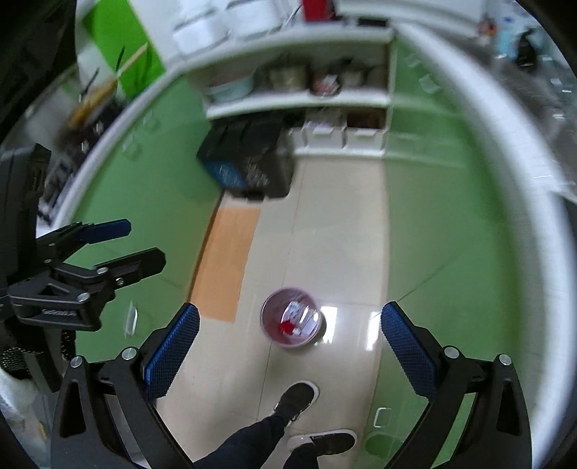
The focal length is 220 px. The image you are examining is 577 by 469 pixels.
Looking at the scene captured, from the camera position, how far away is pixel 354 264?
3.107ft

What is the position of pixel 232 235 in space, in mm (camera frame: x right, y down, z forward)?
(-307, -48, 1140)

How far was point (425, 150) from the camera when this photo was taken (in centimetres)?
40.9

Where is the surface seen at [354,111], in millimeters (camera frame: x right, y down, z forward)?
(359, -754, 1051)

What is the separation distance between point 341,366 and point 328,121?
116.6 cm

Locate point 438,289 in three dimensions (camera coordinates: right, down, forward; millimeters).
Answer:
(267, 80, 329)

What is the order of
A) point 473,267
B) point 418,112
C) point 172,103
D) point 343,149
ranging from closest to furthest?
point 473,267 < point 418,112 < point 172,103 < point 343,149

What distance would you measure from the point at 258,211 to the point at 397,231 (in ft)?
2.339

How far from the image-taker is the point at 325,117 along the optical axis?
104.2 centimetres

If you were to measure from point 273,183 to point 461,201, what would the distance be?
902 mm

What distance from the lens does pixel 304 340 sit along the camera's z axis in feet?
2.451

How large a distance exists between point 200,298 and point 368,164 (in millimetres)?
1166

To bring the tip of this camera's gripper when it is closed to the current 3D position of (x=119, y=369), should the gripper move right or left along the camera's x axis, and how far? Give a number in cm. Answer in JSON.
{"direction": "left", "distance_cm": 6.2}

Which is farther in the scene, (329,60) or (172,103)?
(329,60)

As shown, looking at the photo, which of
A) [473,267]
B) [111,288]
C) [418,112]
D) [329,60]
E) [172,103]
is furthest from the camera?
[329,60]

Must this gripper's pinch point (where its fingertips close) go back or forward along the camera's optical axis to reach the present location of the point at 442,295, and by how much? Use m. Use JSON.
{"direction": "forward", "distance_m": 0.179}

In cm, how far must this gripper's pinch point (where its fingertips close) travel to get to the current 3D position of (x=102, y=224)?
19.5

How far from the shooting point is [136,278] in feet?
0.376

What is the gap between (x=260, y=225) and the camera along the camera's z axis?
1.129m

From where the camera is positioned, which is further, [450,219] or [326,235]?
[326,235]

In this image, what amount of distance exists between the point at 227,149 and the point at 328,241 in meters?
0.625

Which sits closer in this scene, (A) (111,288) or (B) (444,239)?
(A) (111,288)

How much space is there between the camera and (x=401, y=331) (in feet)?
0.277

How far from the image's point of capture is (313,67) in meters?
0.859

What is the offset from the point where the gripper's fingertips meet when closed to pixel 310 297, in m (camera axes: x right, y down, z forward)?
(0.066, 0.139, 0.602)

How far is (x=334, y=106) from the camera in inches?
41.28

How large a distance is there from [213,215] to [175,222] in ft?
1.036
